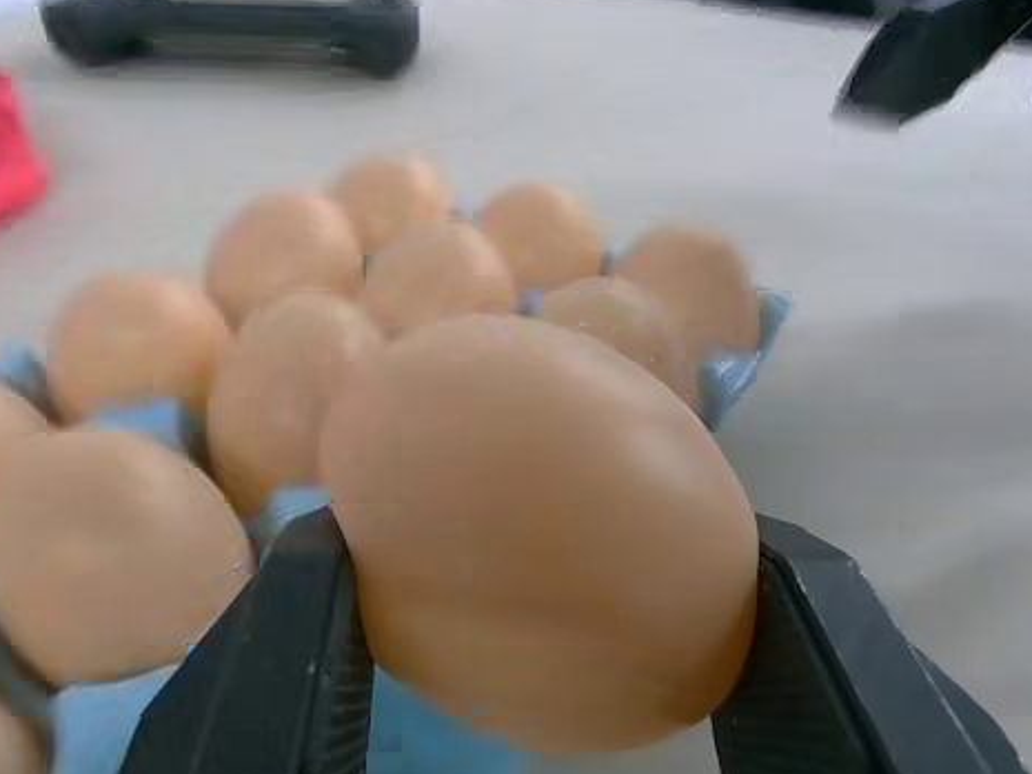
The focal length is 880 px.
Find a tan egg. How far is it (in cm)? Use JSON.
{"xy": [544, 517], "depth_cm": 7.8}
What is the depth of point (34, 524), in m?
0.142
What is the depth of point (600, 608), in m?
0.077
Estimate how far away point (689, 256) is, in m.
0.235
